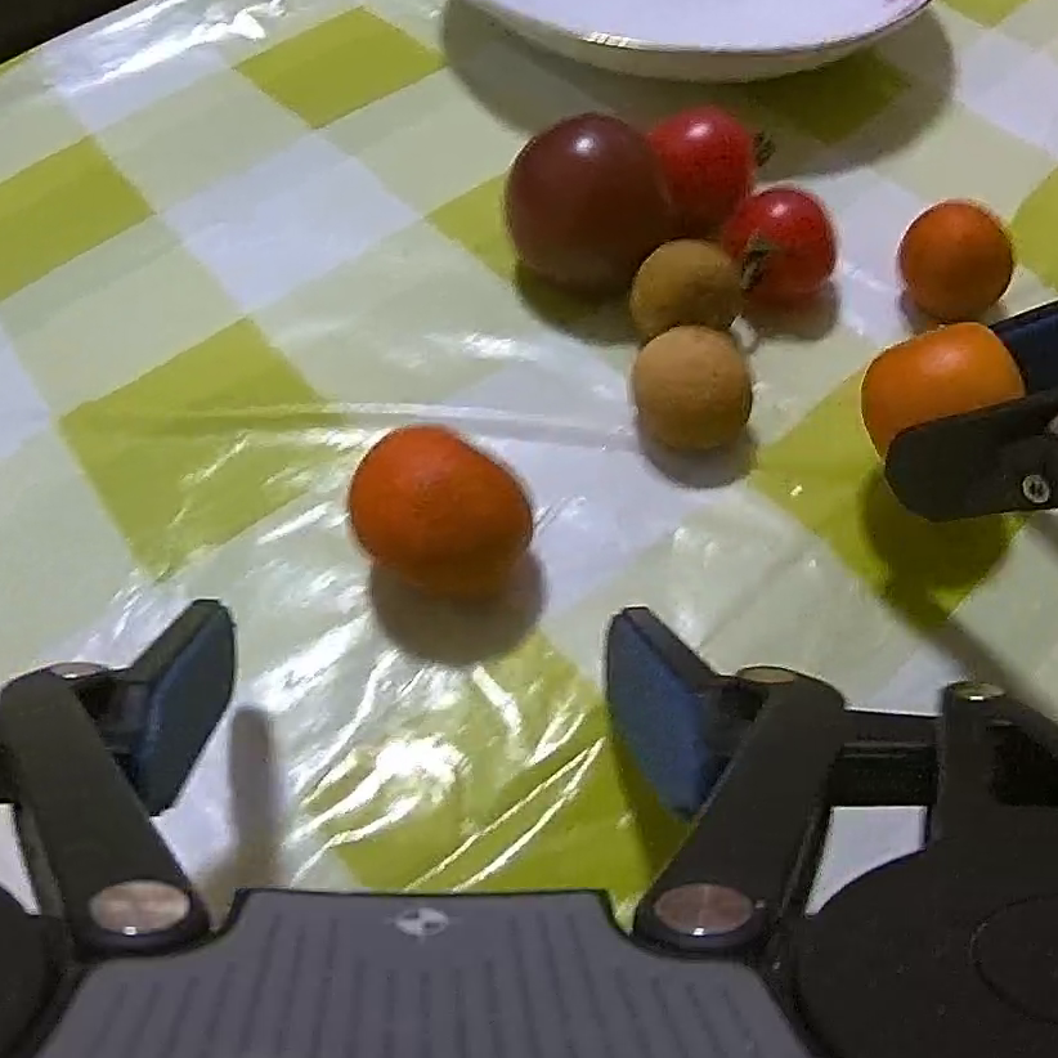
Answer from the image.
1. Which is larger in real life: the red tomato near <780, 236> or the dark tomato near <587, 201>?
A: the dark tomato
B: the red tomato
A
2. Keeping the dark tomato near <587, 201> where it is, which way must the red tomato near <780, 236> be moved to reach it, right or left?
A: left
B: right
A
